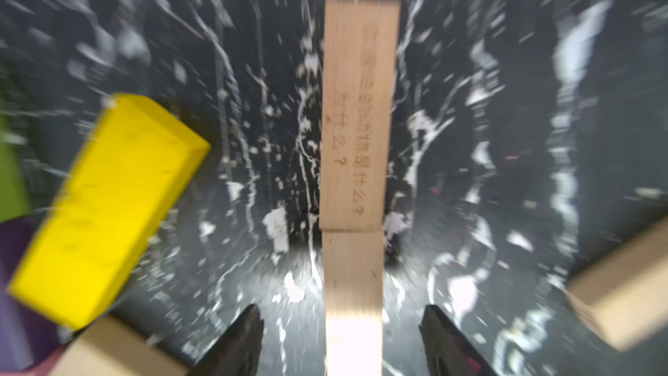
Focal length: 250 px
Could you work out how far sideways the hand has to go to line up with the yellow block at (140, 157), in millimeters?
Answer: Left by 73 millimeters
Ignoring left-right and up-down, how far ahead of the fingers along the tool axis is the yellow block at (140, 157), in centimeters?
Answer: 2.0 centimeters
